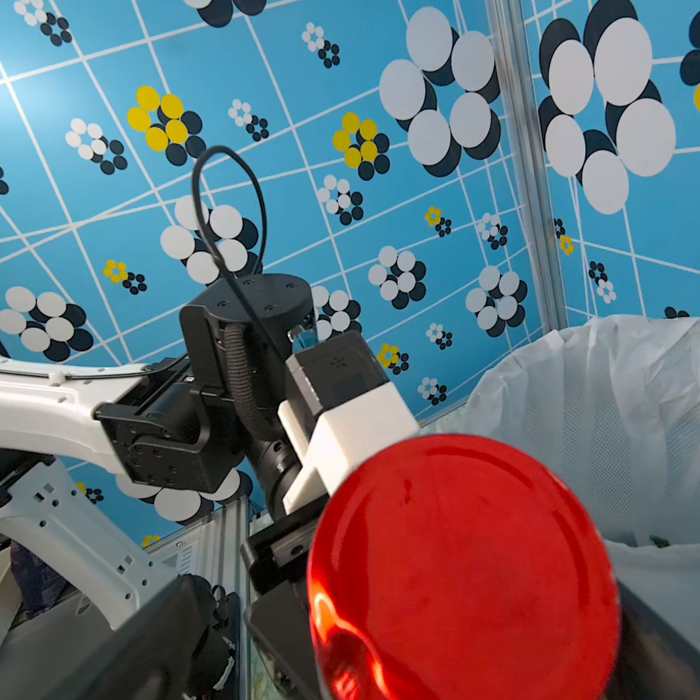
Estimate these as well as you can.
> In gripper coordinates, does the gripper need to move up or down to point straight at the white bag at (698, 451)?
It's down in the gripper's frame.
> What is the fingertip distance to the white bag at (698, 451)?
390 mm from the fingertips.
